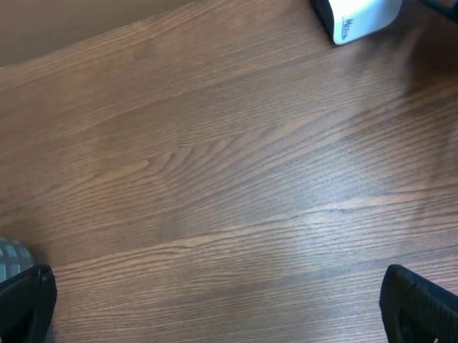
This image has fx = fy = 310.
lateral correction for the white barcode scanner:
right
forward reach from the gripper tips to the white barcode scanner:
36.7 cm
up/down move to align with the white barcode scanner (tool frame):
up 7.6 cm
